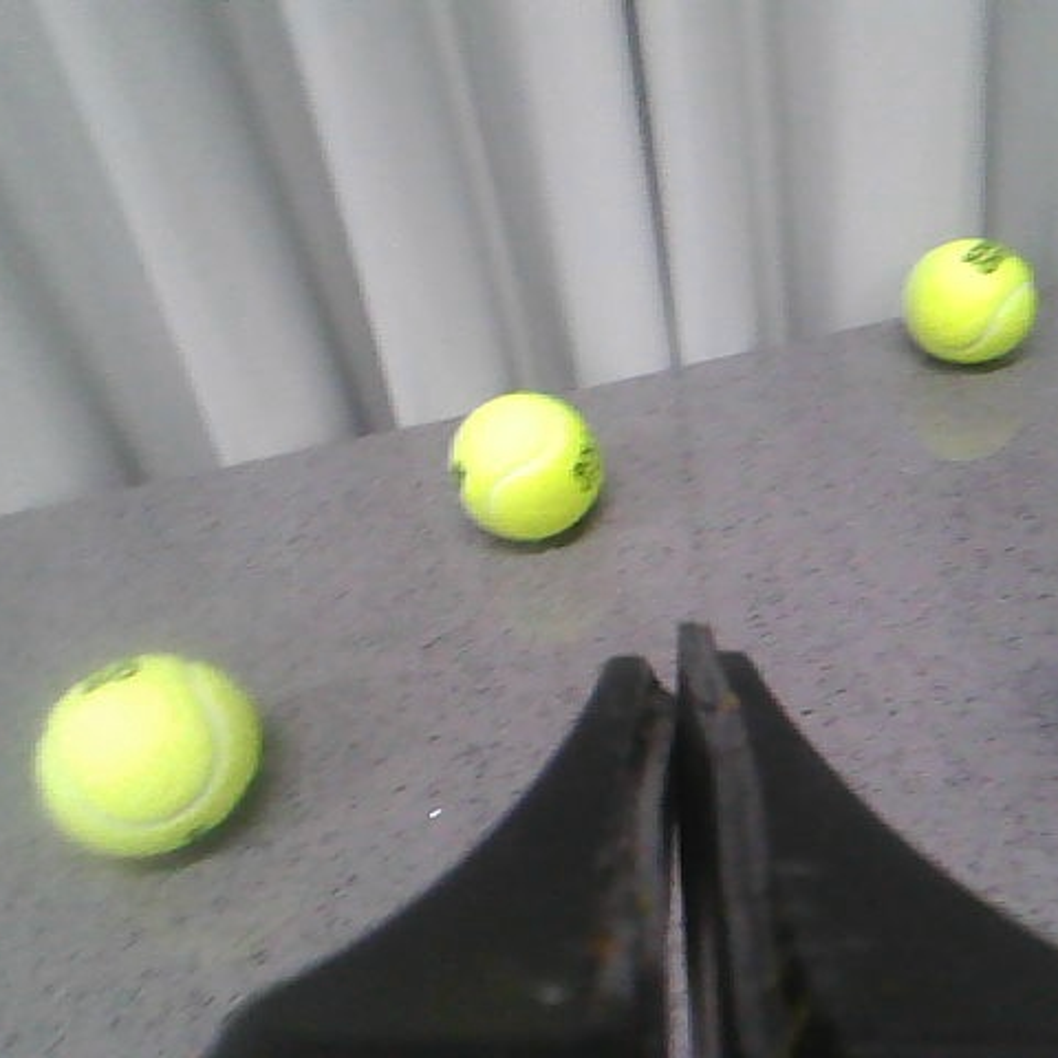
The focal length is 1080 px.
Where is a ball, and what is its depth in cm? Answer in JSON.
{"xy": [148, 748], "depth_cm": 34.5}
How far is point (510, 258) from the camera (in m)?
0.591
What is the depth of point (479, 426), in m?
0.476
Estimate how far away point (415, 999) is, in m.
0.059
